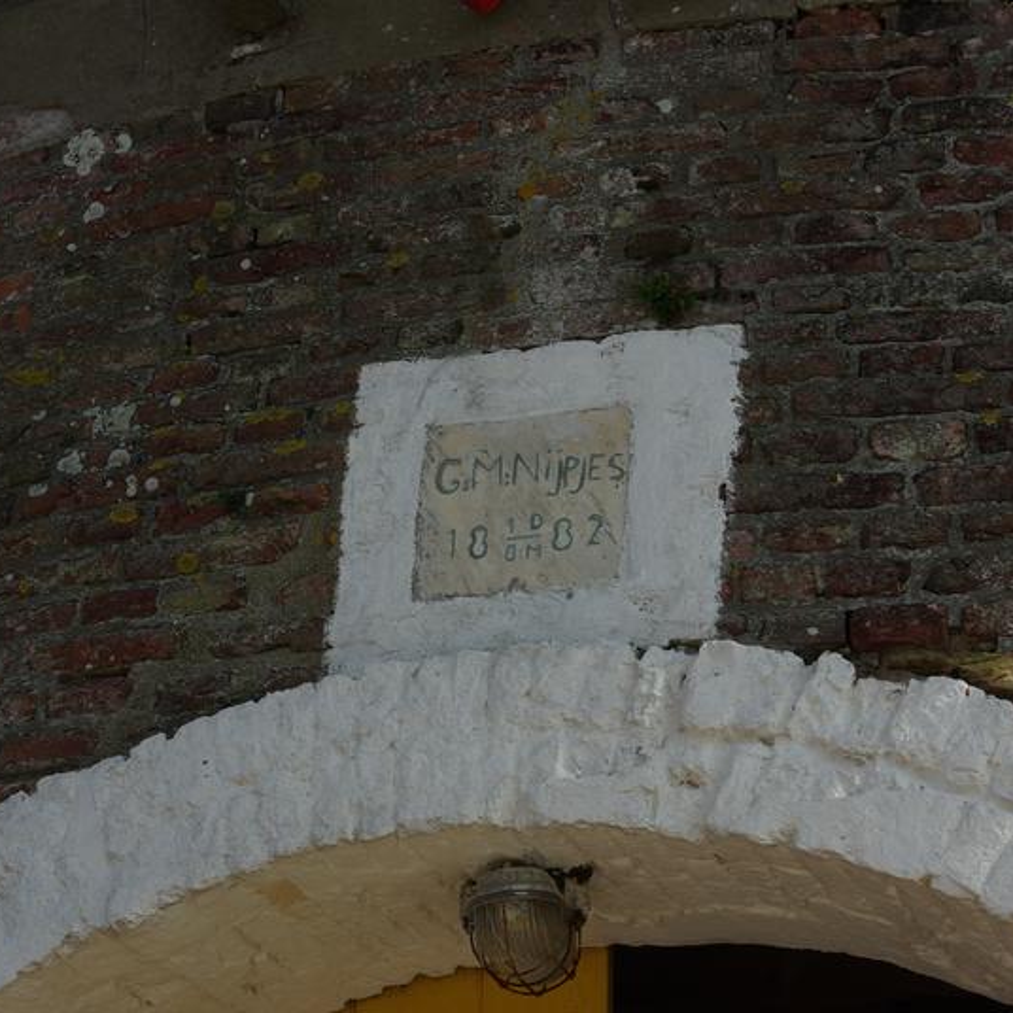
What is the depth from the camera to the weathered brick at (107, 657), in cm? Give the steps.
Edge pixels: (53, 663), (176, 646)
Physical size across the view ≈ 14.2 cm
Size in pixels = √((176 - 53)² + (663 - 646)²) = 124 px
Focal length ≈ 2820 px
Depth = focal length · physical size / size in pixels = 2820 · 14.2 / 124 = 322.9 cm
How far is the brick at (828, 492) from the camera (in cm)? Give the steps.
Edge pixels: (734, 494), (905, 488)
Physical size across the view ≈ 19.0 cm
Size in pixels = √((905 - 734)² + (494 - 488)²) = 171 px
Depth = focal length · physical size / size in pixels = 2820 · 19.0 / 171 = 313.3 cm
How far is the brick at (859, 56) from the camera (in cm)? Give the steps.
Edge pixels: (786, 55), (953, 52)
Physical size across the view ≈ 21.1 cm
Size in pixels = √((953 - 786)² + (55 - 52)²) = 167 px
Depth = focal length · physical size / size in pixels = 2820 · 21.1 / 167 = 356.3 cm
